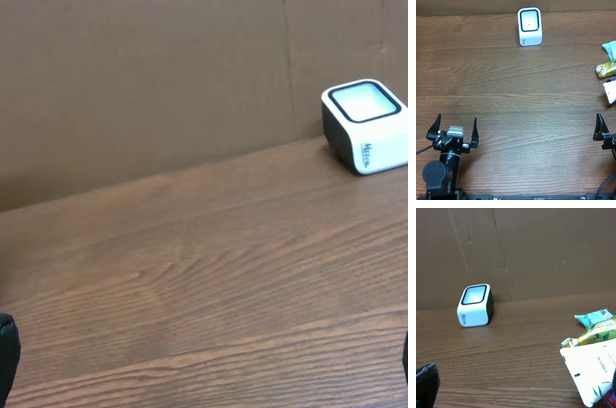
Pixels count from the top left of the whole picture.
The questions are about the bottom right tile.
Operator: How wide should I open the fingers to get around the scanner at pixel (475, 306) in inches? Just the number.
Robot: 4.2
Operator: Estimate the camera's range to the scanner at pixel (475, 306). (in inches) Just the number.
Robot: 20.0
